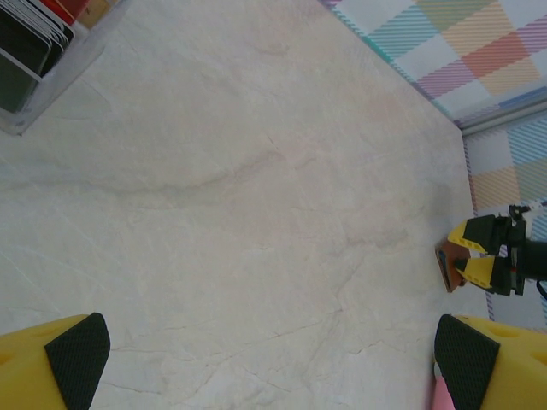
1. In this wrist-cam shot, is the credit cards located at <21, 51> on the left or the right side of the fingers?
left
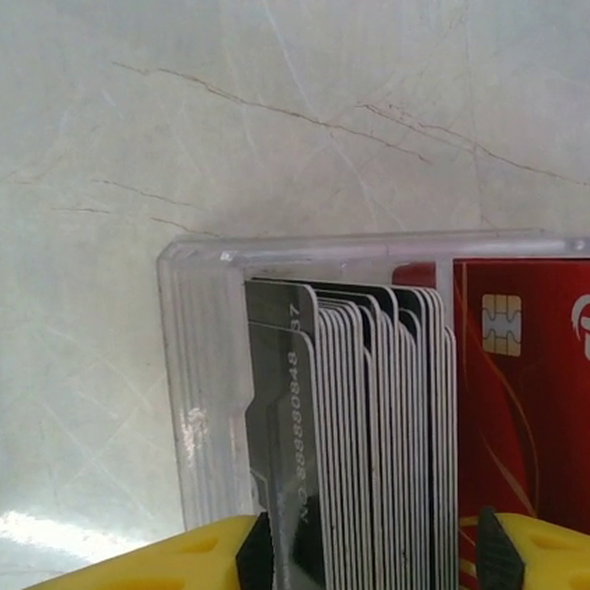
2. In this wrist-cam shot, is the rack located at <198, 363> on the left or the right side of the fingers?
left
